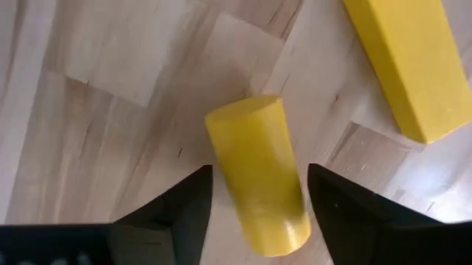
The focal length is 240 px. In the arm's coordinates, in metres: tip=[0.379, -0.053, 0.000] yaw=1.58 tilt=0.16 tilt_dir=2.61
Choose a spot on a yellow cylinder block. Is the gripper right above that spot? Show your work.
Yellow cylinder block: at (258, 177)
Going straight down, the gripper lands at: (263, 173)
Gap right in the image ~ -0.006 m
Gap up in the image ~ 0.008 m
Image right, in the arm's axes = (cos(yaw), sin(yaw)) = (cos(1.58), sin(1.58)) = (-0.009, 1.000)
Image up, in the arm's axes = (-sin(yaw), cos(yaw)) = (-1.000, -0.009)
Move = gap right * image right + gap up * image up = -0.006 * (-0.009, 1.000) + 0.008 * (-1.000, -0.009) = (-0.008, -0.006) m
Goal = tip + move = (0.379, -0.053) + (-0.008, -0.006) = (0.371, -0.059) m
Distance to move = sqrt((-0.008)**2 + (-0.006)**2) = 0.010 m
Lined up (within 0.02 m)? 0.010 < 0.02, so yes
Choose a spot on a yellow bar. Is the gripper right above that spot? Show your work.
Yellow bar: at (402, 67)
Going straight down, the gripper lands at: (263, 173)
Gap right in the image ~ 0.054 m
Gap up in the image ~ 0.047 m
Image right, in the arm's axes = (cos(yaw), sin(yaw)) = (cos(1.58), sin(1.58)) = (-0.009, 1.000)
Image up, in the arm's axes = (-sin(yaw), cos(yaw)) = (-1.000, -0.009)
Move = gap right * image right + gap up * image up = 0.054 * (-0.009, 1.000) + 0.047 * (-1.000, -0.009) = (-0.047, 0.054) m
Goal = tip + move = (0.379, -0.053) + (-0.047, 0.054) = (0.332, 0.001) m
Distance to move = sqrt((-0.047)**2 + 0.054**2) = 0.072 m
Lined up (within 0.02 m)? 0.072 >= 0.02, so no
